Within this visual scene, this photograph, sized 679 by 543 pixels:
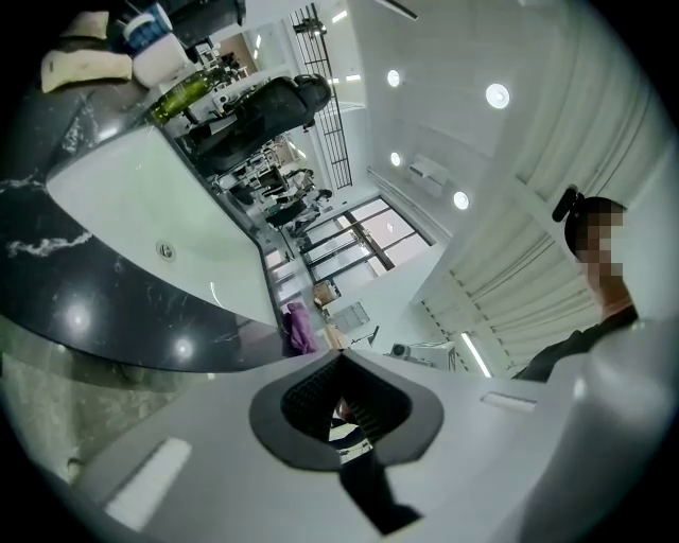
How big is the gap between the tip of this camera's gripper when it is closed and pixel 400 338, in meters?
4.249

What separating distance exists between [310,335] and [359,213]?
20.363 ft

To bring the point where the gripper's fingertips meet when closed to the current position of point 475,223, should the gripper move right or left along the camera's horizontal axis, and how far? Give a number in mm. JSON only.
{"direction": "right", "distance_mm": 1533}

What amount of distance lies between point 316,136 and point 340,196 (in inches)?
97.32

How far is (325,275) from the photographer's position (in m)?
5.275

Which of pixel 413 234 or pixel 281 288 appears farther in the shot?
pixel 413 234

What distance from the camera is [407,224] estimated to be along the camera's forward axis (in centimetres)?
541.3

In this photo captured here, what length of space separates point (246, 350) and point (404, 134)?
6.117 metres

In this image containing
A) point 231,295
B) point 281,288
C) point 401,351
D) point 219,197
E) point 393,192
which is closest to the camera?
point 401,351

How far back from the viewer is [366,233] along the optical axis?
220.00 inches

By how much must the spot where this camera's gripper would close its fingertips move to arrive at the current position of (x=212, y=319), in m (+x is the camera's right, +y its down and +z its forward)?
(-0.164, 0.007, 0.056)

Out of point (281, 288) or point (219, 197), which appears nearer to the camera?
point (219, 197)

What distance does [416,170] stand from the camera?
4.078m

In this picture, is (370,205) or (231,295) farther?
(370,205)

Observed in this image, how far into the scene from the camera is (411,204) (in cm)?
503.1

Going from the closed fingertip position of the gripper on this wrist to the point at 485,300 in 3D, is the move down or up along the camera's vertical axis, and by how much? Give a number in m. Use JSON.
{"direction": "down", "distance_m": 0.400}

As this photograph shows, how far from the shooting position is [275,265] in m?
0.565

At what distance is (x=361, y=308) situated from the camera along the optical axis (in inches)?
165.17

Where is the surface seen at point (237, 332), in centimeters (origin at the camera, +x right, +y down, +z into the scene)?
(-14.5, 8.7, 20.0)

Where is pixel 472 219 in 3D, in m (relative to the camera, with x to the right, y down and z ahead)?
(1.504, -0.591, 1.445)

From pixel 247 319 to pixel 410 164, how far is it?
6.126 meters

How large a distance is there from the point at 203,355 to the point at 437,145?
5424 millimetres

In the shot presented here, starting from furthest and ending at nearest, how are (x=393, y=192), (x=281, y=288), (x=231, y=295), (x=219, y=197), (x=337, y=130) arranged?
(x=393, y=192) > (x=337, y=130) > (x=281, y=288) > (x=219, y=197) > (x=231, y=295)

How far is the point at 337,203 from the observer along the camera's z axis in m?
6.159

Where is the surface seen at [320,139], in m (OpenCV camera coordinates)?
(-0.584, -4.469, 4.506)

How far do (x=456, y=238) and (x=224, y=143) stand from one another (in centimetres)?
246.8

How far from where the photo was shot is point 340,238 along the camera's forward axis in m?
5.731
